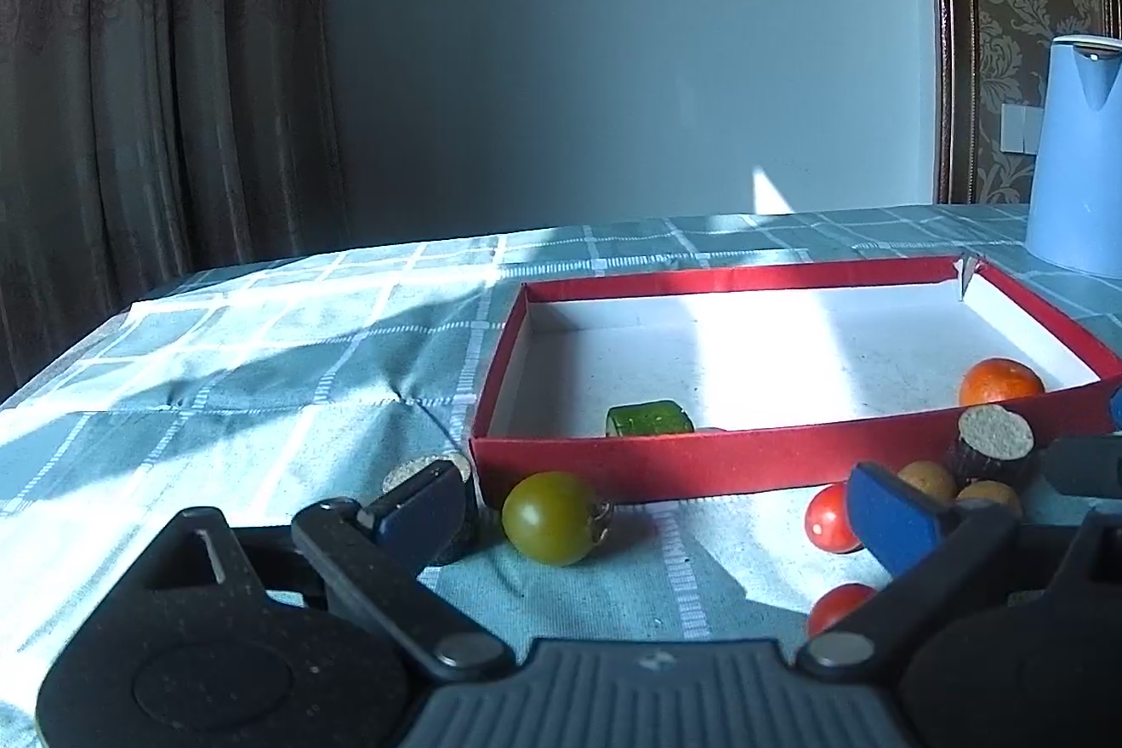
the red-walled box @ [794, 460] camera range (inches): 9.5
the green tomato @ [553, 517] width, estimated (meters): 0.035
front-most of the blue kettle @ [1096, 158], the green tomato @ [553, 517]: green tomato
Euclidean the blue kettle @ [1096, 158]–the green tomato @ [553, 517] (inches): 22.3
